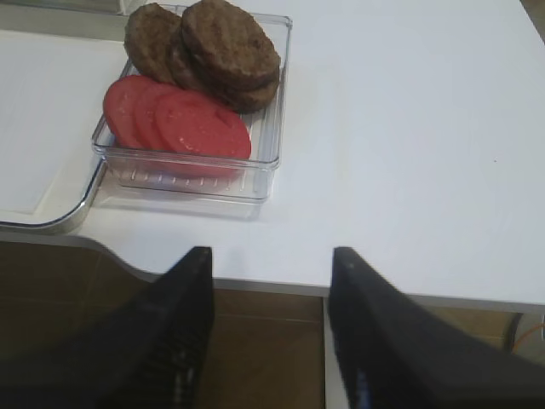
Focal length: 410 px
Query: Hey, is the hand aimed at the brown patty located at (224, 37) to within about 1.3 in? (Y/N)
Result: N
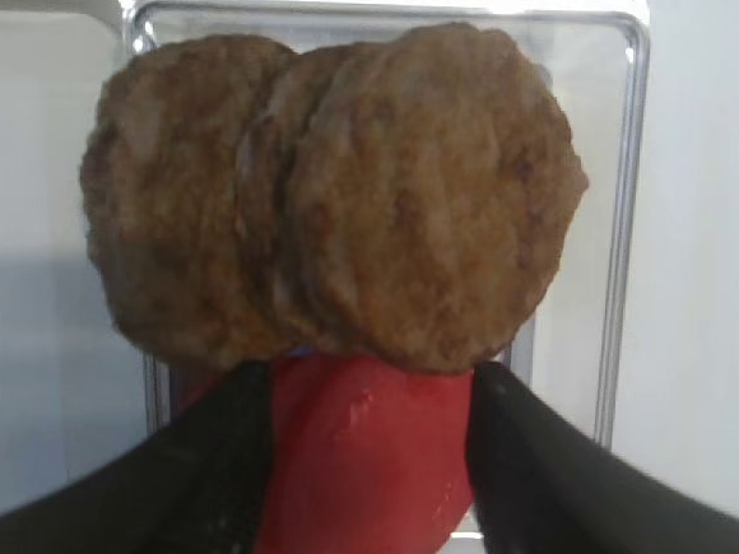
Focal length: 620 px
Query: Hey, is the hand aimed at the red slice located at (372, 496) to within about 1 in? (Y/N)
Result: N
